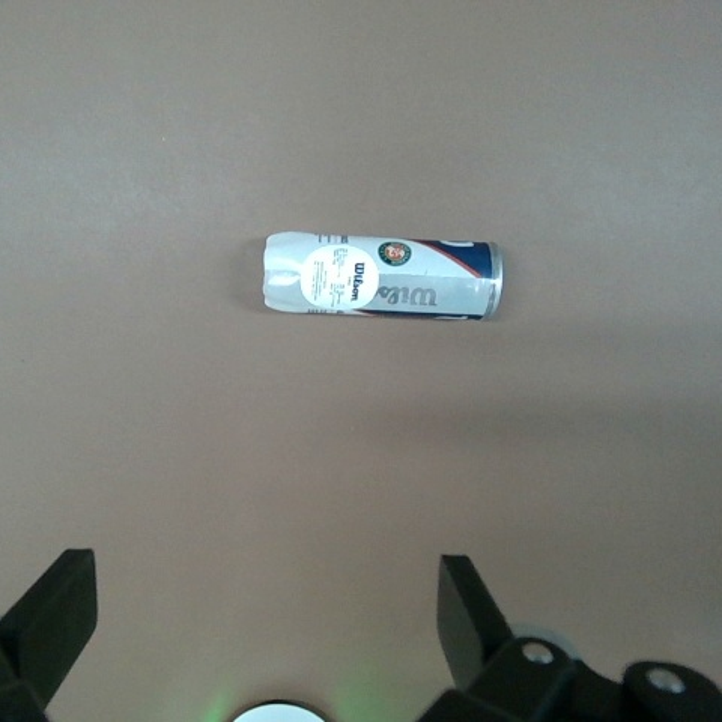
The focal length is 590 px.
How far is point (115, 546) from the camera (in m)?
0.656
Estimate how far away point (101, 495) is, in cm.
64.4
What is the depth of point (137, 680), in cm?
69.0
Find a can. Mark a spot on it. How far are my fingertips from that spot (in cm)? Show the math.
Where the fingertips would meet: pixel (269, 587), depth ≈ 16.4 cm
Can: pixel (316, 271), depth ≈ 52.3 cm
Forward = object depth − fingertip depth = 52.3 − 16.4 = 35.9 cm
Right of the fingertips ≈ 2.0 cm
Down from the fingertips ≈ -14.8 cm
Distance = √(forward² + right² + down²) = √(35.9² + 2.0² + (-14.8)²) = 38.9 cm
